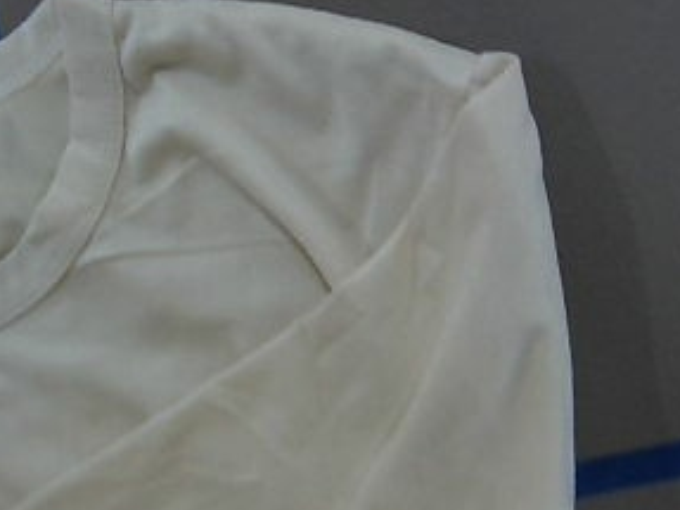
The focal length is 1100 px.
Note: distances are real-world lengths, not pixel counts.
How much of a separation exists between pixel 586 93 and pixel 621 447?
9.7cm

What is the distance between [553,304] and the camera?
11.52 inches

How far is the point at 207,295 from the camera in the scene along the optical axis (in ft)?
1.07

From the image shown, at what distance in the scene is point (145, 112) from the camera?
1.071 ft

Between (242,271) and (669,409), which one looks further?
(242,271)

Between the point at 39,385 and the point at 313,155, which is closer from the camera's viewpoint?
the point at 313,155

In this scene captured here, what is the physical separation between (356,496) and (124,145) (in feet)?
0.41

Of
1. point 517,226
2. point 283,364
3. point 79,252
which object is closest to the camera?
point 517,226

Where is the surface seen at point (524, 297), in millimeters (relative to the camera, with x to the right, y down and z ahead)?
(49, 11, 293)

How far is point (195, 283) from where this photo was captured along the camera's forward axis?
12.85 inches

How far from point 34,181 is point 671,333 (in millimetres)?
194

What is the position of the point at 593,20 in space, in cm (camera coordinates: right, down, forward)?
(6.9, -6.3, 29.2)

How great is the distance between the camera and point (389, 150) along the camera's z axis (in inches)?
11.65

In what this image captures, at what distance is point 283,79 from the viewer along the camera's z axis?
1.023 feet

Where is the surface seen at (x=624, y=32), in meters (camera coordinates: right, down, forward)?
(0.076, -0.060, 0.291)

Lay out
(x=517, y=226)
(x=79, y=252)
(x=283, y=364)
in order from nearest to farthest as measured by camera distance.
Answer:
(x=517, y=226) → (x=283, y=364) → (x=79, y=252)

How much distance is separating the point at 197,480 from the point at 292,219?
0.271ft

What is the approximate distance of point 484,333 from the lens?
29.4cm

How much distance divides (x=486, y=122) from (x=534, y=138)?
0.01 m

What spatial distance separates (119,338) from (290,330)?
0.185ft

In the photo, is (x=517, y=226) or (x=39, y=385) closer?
(x=517, y=226)

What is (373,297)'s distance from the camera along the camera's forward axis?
0.30m

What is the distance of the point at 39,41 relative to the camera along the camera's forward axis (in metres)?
0.34
